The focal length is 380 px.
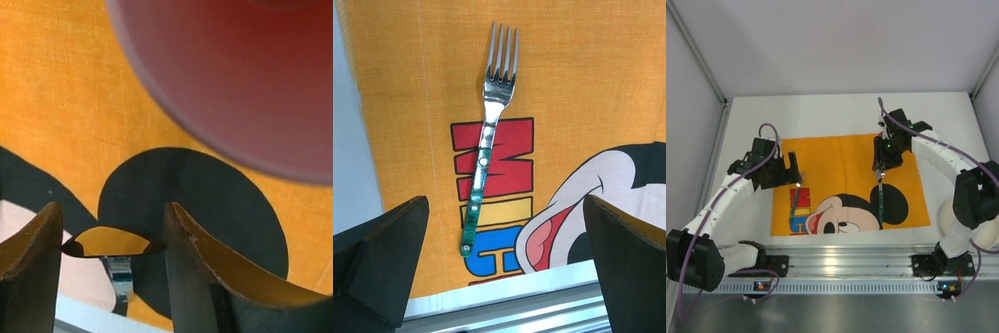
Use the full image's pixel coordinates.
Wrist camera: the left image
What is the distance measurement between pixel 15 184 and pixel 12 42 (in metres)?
0.110

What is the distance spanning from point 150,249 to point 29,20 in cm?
17.2

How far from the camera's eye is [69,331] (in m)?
0.369

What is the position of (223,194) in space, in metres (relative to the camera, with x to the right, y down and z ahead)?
(0.034, 0.017, 0.239)

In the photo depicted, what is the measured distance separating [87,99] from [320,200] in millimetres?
148

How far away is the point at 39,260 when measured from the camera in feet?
0.314

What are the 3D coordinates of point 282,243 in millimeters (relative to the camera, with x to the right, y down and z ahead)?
(73, 49, 249)

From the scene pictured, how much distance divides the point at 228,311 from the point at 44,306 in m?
0.059

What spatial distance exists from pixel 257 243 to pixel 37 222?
0.173m

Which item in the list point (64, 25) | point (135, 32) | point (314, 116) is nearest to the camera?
point (135, 32)

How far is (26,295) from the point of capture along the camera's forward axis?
0.272 ft

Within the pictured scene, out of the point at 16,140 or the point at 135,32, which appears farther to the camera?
the point at 16,140

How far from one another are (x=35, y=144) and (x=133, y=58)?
0.196 meters

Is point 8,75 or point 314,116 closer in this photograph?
point 314,116

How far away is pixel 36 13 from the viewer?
19.8cm

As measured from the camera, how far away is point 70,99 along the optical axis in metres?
0.224

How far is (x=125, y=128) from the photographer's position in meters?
0.228

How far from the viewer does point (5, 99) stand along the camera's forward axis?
0.766ft

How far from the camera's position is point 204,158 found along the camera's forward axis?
0.229m

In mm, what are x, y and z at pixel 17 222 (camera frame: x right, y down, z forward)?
(-121, 45, 296)

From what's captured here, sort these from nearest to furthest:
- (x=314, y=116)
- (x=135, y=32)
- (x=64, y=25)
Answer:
(x=135, y=32) → (x=314, y=116) → (x=64, y=25)

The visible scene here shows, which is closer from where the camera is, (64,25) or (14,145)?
(64,25)

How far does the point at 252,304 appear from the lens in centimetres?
5.6
